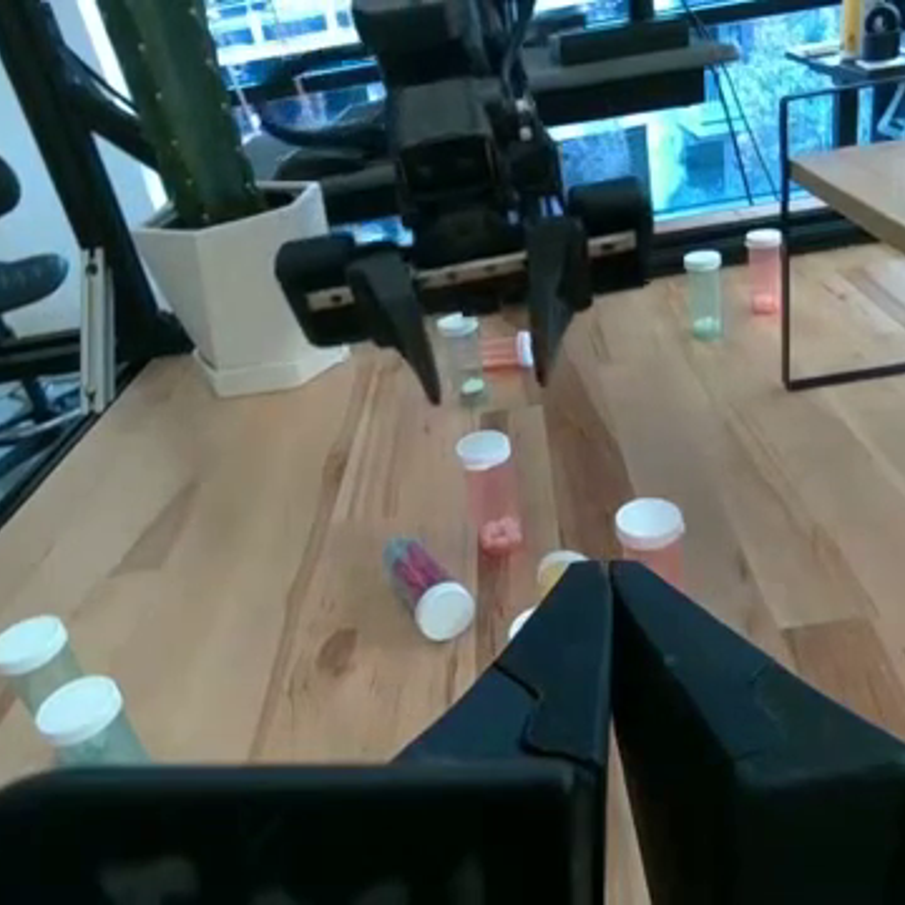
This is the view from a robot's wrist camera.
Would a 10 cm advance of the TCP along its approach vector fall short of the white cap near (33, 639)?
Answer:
yes
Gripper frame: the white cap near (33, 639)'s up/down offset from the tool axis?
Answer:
12.2 cm down
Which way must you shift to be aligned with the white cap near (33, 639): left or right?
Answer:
left
